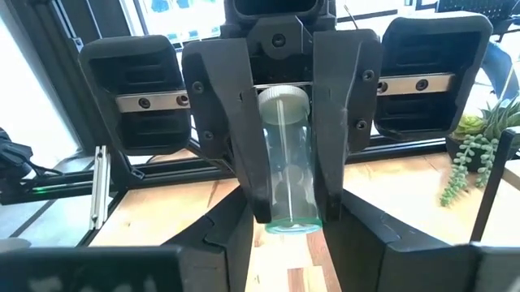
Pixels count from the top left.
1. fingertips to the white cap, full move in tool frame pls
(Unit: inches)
The move is 0.1in left, 1.5in up and 0.4in forward.
